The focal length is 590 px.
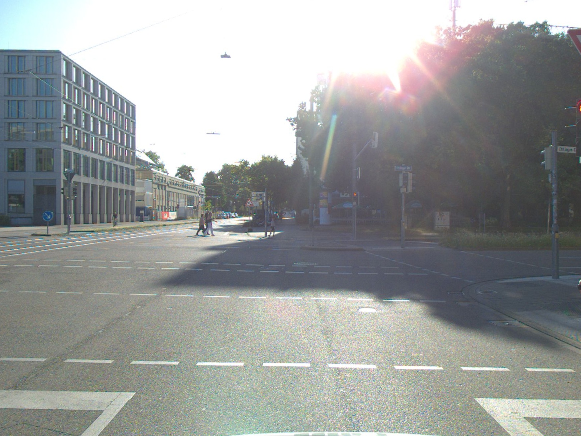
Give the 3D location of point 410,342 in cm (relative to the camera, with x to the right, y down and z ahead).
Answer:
(153, 151, 743)

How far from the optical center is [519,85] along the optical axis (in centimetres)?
4151

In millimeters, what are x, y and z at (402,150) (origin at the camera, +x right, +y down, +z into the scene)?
(8206, -4718, 42704)

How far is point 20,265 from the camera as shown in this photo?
16.9 metres

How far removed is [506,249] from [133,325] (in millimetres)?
19176

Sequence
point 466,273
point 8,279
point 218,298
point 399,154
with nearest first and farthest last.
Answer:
point 218,298 → point 8,279 → point 466,273 → point 399,154

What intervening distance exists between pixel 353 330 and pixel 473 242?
1755 cm

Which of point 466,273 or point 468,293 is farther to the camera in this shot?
point 466,273

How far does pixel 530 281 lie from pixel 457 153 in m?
29.5

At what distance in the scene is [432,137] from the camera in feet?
137

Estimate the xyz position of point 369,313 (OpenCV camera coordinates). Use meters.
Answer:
(1.31, 1.51, 9.67)

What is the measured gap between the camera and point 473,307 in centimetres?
1047

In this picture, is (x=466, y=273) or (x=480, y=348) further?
(x=466, y=273)

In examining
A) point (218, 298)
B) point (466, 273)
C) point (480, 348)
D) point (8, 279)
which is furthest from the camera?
point (466, 273)

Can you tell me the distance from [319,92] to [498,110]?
51.6 ft

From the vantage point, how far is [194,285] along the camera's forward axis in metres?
12.9

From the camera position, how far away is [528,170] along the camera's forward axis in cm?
4242

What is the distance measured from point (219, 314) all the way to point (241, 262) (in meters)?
9.53

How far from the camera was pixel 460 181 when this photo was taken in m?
43.1

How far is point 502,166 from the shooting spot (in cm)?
4237

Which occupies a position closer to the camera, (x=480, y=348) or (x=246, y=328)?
(x=480, y=348)

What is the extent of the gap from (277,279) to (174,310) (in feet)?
17.0

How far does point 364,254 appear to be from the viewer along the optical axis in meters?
22.3
